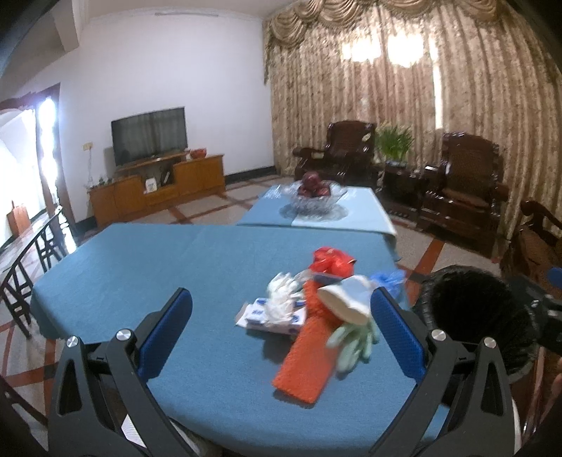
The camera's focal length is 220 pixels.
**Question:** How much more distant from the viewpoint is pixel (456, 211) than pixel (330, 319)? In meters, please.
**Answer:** 1.08 metres.

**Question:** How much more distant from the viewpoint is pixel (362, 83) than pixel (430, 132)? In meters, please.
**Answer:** 0.39 metres.

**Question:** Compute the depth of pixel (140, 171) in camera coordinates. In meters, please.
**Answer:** 2.48 metres.

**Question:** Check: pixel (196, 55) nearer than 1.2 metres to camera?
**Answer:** No.

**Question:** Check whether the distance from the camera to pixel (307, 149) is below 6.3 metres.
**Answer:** Yes.

